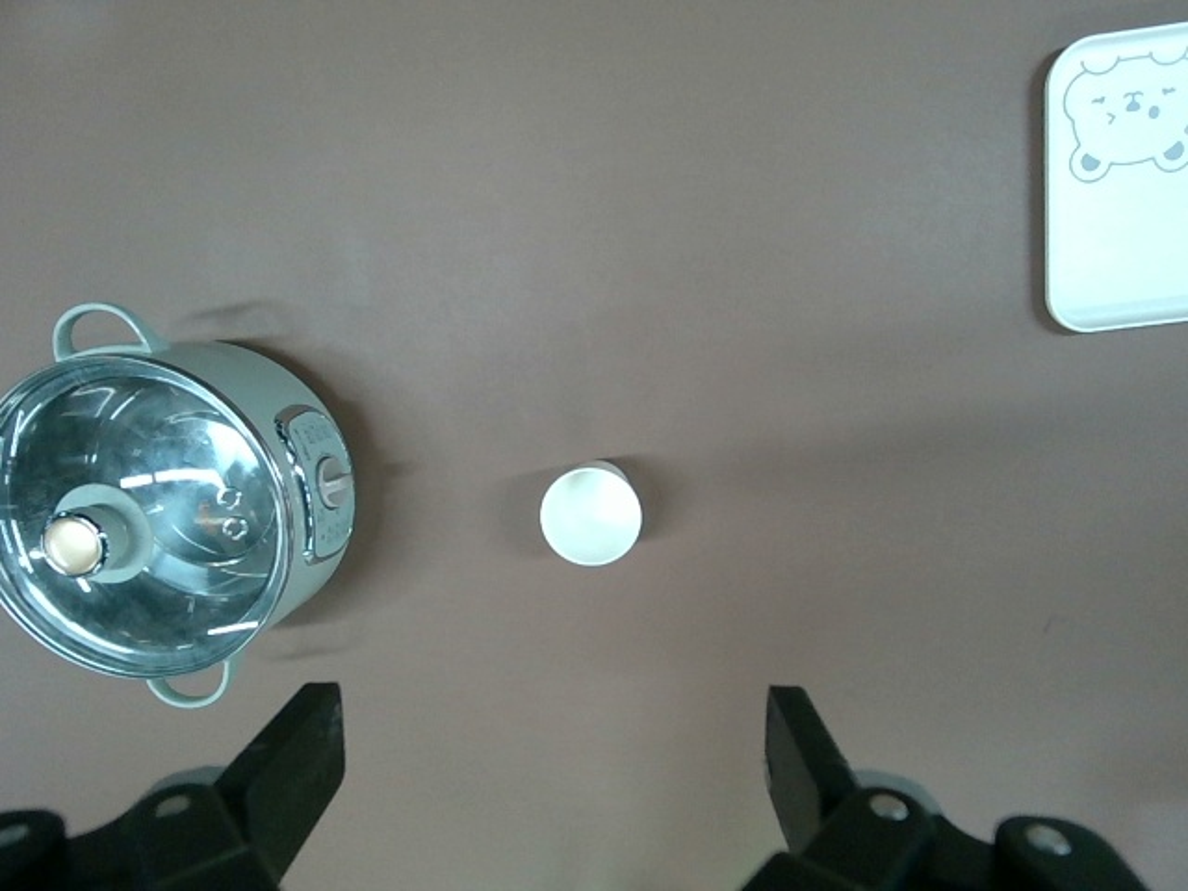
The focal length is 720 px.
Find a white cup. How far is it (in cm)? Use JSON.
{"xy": [591, 515], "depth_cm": 55.7}
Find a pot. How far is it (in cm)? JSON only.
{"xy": [179, 483], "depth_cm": 58.1}
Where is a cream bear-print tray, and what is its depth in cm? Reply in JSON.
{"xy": [1116, 116], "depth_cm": 55.4}
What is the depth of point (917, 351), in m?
0.60
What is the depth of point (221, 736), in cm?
69.5
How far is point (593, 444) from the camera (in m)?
0.62
